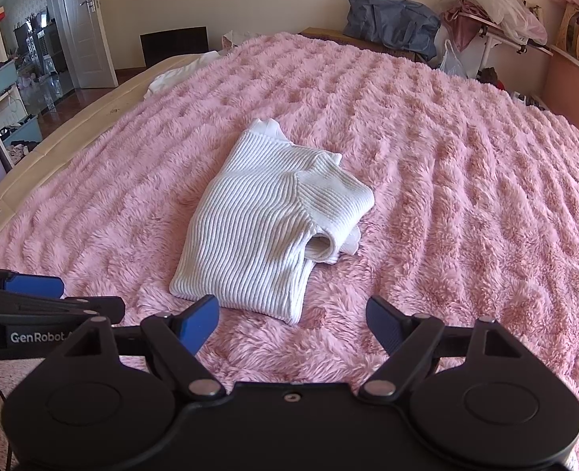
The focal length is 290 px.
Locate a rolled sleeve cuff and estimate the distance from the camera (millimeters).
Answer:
[326,249], 309 millimeters

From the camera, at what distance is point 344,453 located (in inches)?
1.58

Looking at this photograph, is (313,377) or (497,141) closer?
(313,377)

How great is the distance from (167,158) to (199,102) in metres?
0.180

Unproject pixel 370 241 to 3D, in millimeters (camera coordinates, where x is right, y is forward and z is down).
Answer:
(100, 357, 7)

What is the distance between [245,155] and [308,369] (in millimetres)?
305

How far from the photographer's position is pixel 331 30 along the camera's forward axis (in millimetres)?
1468

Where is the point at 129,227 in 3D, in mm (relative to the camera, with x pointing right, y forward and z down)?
(-226, 374, -10)

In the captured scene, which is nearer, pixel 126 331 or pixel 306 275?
pixel 126 331

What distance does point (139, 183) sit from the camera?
429mm

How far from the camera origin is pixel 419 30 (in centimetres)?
114.8

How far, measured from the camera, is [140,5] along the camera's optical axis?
163.9 cm

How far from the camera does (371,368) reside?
25.3 centimetres

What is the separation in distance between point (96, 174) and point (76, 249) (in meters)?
0.167

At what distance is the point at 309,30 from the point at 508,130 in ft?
4.656

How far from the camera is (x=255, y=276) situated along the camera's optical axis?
0.295 meters

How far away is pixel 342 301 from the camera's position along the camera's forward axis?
306 mm

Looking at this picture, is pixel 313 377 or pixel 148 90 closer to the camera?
pixel 313 377
